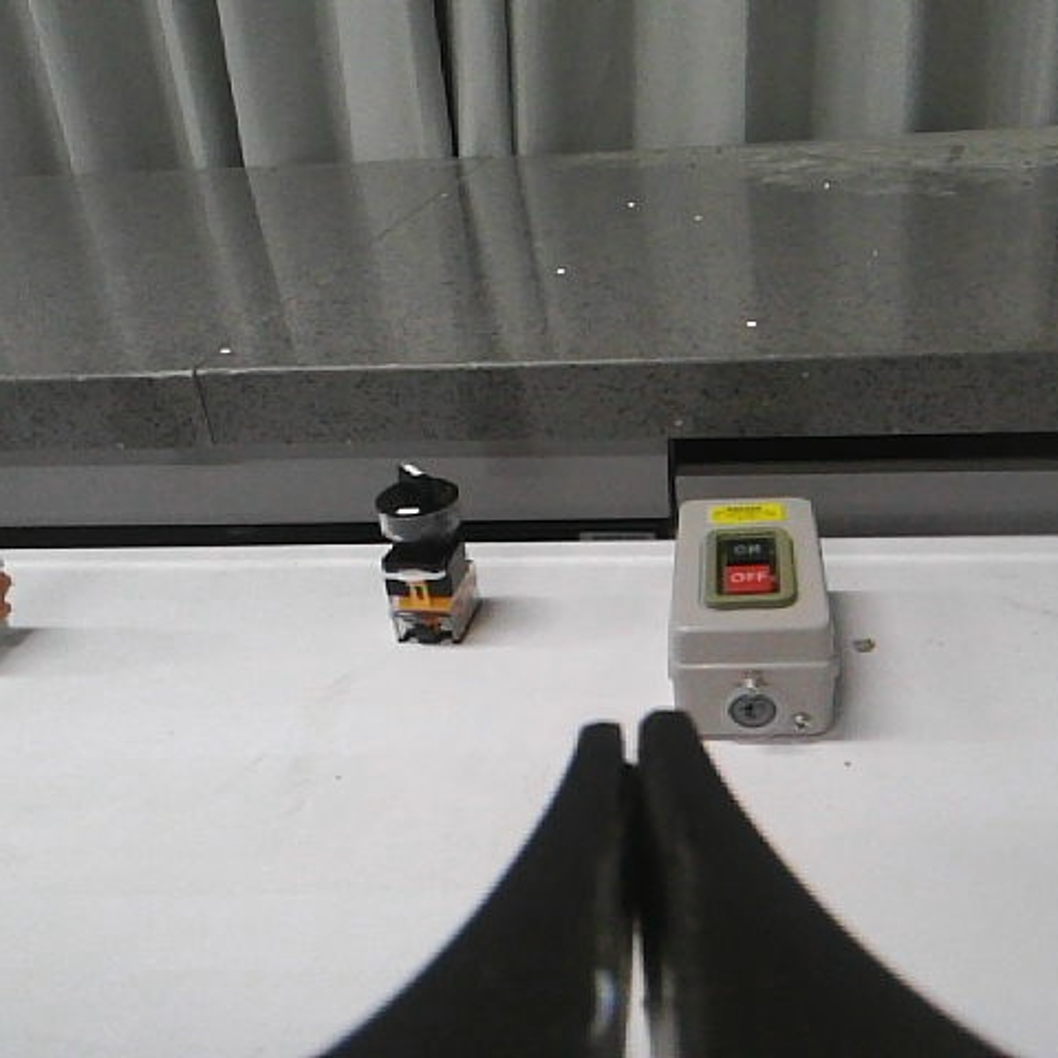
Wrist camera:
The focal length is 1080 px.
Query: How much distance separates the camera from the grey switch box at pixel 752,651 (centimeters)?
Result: Approximately 37.7 cm.
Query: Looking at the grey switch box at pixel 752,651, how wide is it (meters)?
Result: Approximately 0.055 m.
